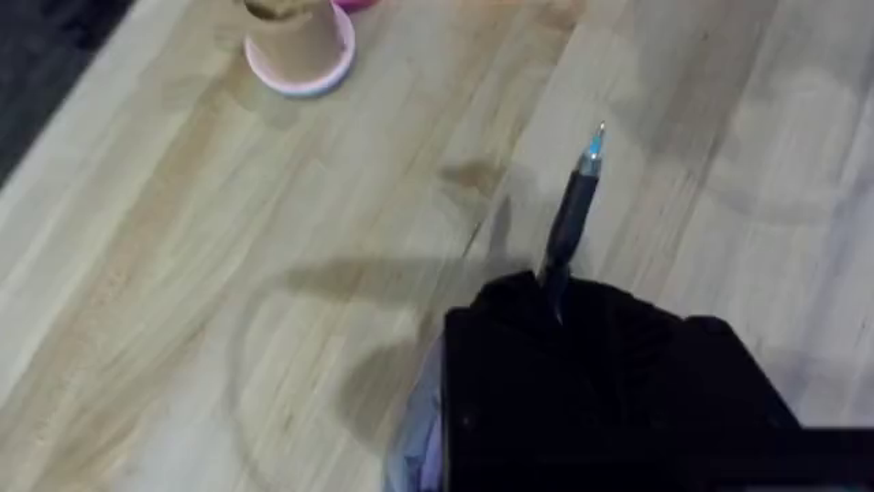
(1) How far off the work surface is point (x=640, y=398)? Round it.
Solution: 9 inches.
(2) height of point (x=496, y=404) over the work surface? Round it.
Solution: 9 inches.
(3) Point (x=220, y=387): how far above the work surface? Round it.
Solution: 0 inches.
